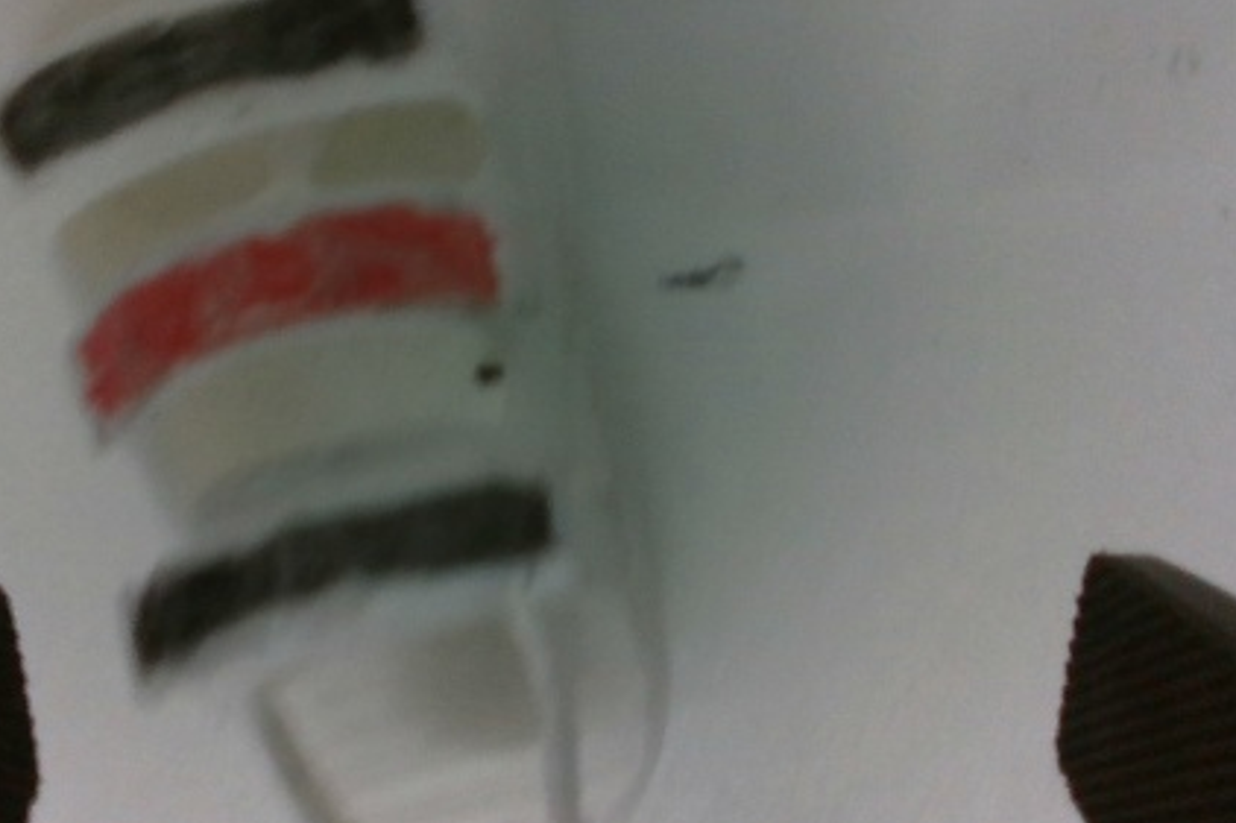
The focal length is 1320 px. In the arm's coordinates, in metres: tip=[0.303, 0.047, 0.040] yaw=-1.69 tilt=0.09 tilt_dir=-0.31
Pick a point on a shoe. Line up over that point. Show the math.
Shoe: at (309, 364)
Where the gripper would land: (547, 611)
Offset right in the image: about -0.024 m
Offset up in the image: about 0.027 m
Image right, in the arm's axes = (cos(yaw), sin(yaw)) = (cos(-1.69), sin(-1.69)) = (-0.119, -0.993)
Image up, in the arm's axes = (-sin(yaw), cos(yaw)) = (0.993, -0.119)
Move = offset right * image right + offset up * image up = -0.024 * (-0.119, -0.993) + 0.027 * (0.993, -0.119) = (0.030, 0.021) m
Target = tip + move = (0.303, 0.047) + (0.030, 0.021) = (0.333, 0.068) m
Length of the move = sqrt(0.030^2 + 0.021^2) = 0.037 m
Already lined up (within 0.02 m)? 0.037 >= 0.02, so no
